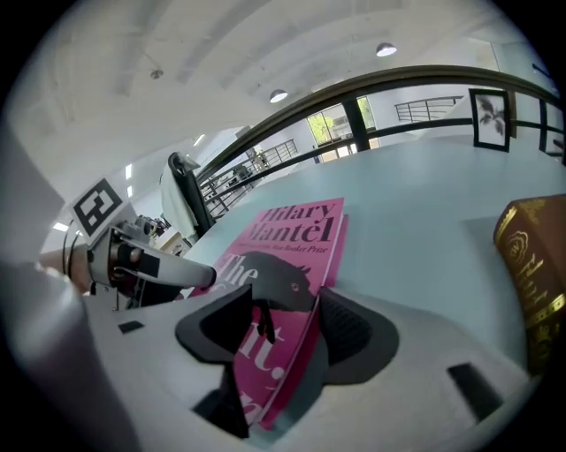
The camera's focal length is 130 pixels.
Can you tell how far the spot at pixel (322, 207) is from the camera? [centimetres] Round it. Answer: 15
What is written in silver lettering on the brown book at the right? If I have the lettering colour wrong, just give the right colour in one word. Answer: Gold
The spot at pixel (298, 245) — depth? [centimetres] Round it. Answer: 12
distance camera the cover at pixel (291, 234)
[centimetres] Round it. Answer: 14
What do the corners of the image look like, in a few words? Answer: Dark, from the fisheye lens
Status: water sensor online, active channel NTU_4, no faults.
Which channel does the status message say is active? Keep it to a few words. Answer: NTU_4
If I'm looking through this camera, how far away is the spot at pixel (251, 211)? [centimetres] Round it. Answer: 41
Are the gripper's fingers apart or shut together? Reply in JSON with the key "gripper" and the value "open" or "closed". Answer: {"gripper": "open"}
